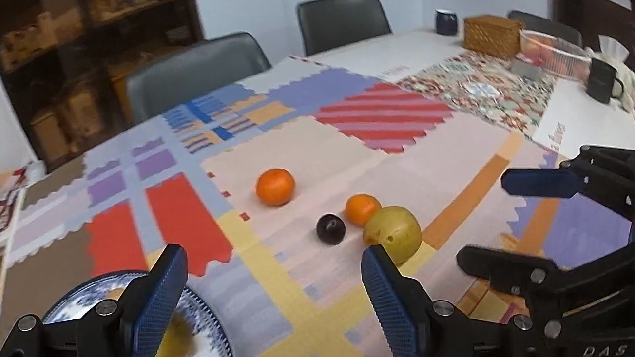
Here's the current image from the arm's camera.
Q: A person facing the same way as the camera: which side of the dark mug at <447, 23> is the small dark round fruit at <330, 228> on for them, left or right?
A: left
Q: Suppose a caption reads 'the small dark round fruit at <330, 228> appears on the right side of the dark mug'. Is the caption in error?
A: yes
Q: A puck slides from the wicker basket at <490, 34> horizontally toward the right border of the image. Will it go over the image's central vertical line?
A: no
